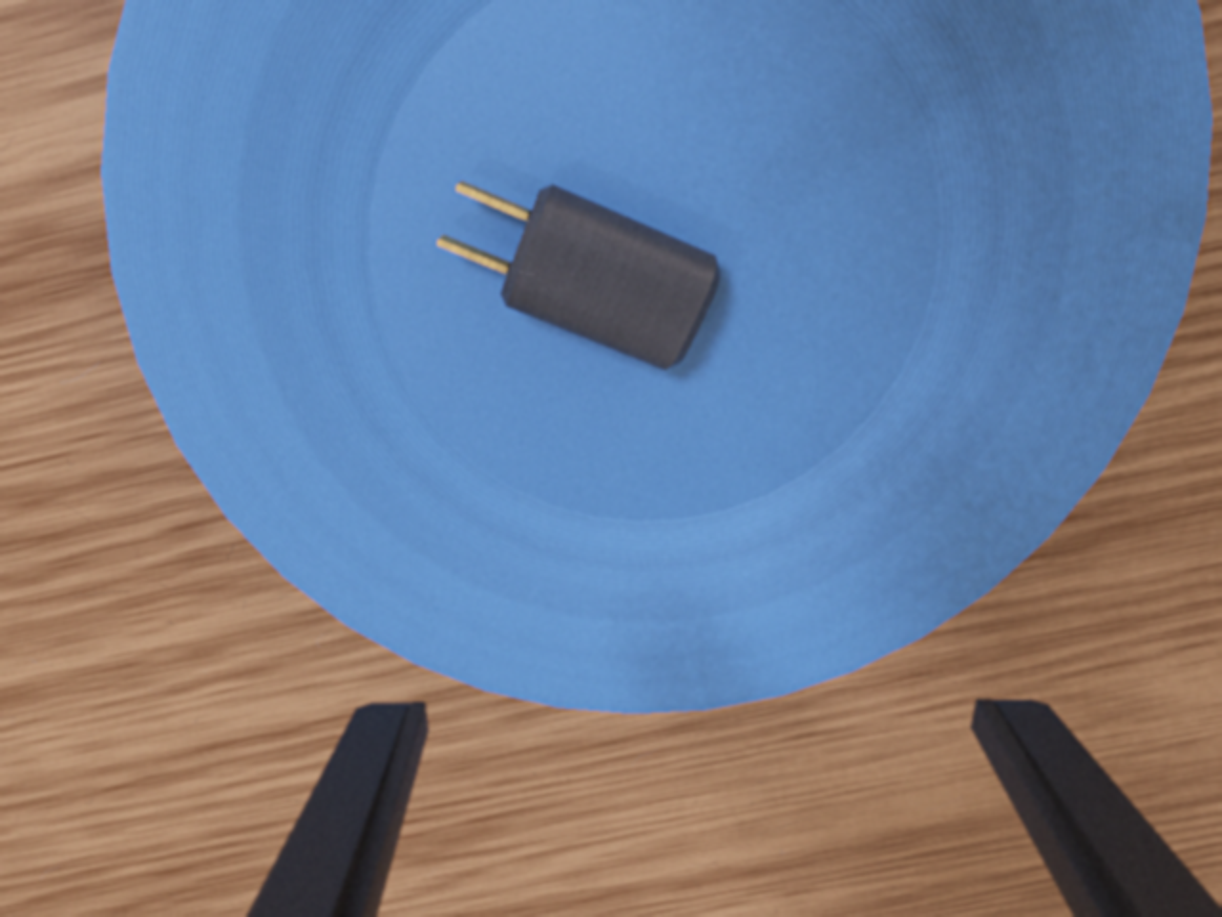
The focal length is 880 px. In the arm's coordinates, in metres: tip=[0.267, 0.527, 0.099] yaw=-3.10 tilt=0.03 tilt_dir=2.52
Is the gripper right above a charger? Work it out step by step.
Charger: at (602, 276)
Where the gripper would land: (641, 370)
Offset right in the picture ≈ -0.010 m
Offset up in the picture ≈ 0.028 m
Picture right, in the arm's axes = (cos(yaw), sin(yaw)) = (cos(-3.10), sin(-3.10)) = (-0.999, -0.042)
Picture up, in the arm's axes = (-sin(yaw), cos(yaw)) = (0.042, -0.999)
Move = offset right · picture right + offset up · picture up = -0.010 · (-0.999, -0.042) + 0.028 · (0.042, -0.999) = (0.011, -0.028) m
Goal = tip + move = (0.267, 0.527) + (0.011, -0.028) = (0.278, 0.499) m
Distance to move = √(0.011² + (-0.028)²) = 0.030 m
Lined up (within 0.02 m)? 0.030 ≥ 0.02, so no
